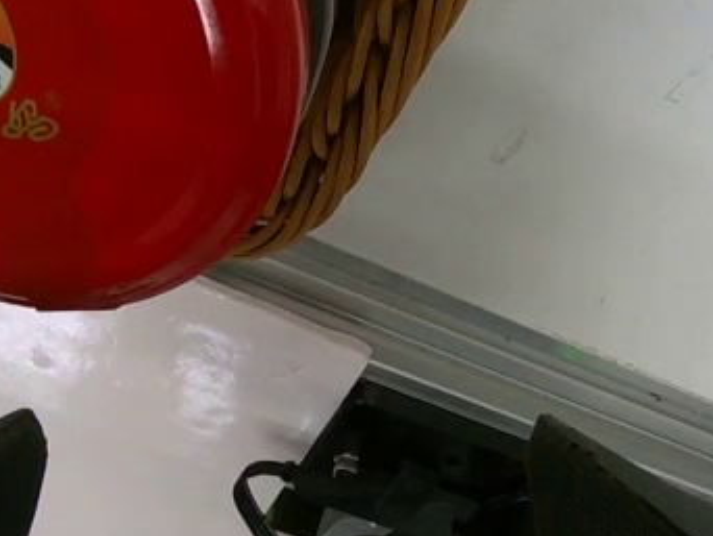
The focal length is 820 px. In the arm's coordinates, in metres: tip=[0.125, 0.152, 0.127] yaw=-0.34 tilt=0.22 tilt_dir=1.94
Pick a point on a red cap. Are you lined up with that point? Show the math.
Red cap: at (17, 44)
Going straight down, the gripper lands at: (356, 130)
Gap right in the picture ≈ -0.021 m
Gap up in the picture ≈ 0.080 m
Picture right, in the arm's axes = (cos(yaw), sin(yaw)) = (cos(-0.34), sin(-0.34)) = (0.943, -0.333)
Picture up, in the arm's axes = (-sin(yaw), cos(yaw)) = (0.333, 0.943)
Move = gap right × picture right + gap up × picture up = -0.021 × (0.943, -0.333) + 0.080 × (0.333, 0.943) = (0.007, 0.082) m
Target = tip + move = (0.125, 0.152) + (0.007, 0.082) = (0.132, 0.234) m
Length of the move = √(0.007² + 0.082²) = 0.082 m
Lined up (within 0.02 m)? 0.082 ≥ 0.02, so no
